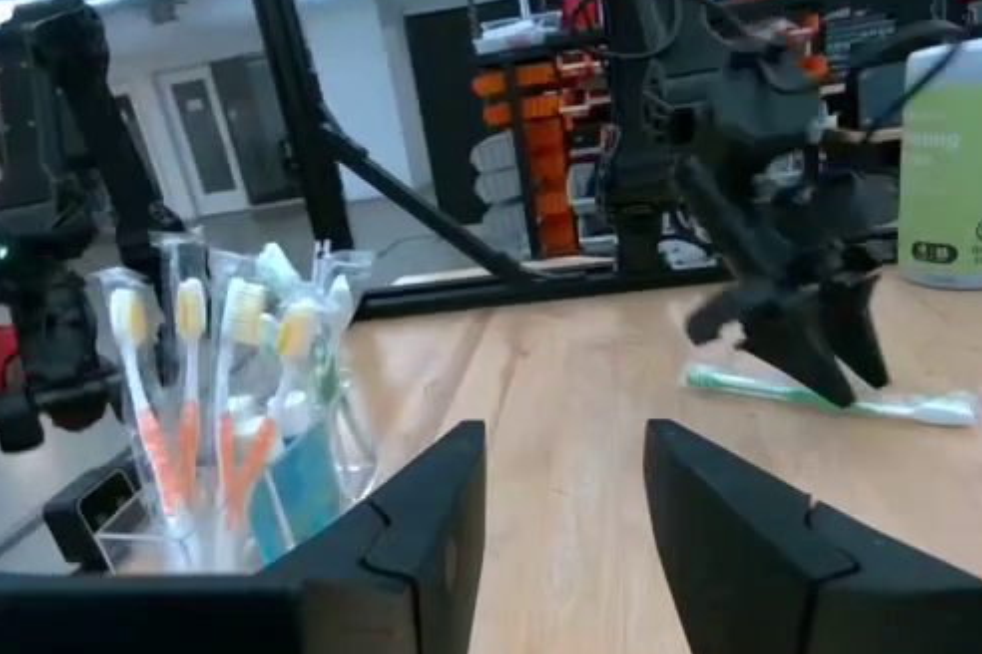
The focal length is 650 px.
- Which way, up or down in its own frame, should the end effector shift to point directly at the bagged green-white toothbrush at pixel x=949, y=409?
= down
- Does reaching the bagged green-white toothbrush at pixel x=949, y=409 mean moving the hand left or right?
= right
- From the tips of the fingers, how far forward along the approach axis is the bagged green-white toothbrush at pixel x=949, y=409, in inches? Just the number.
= 10.6
